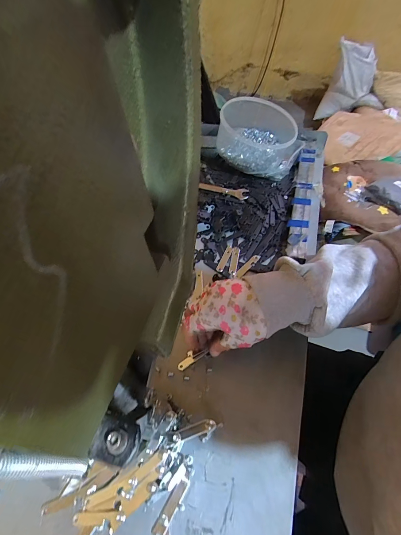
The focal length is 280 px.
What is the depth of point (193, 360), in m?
0.356
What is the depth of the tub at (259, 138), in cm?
56.8
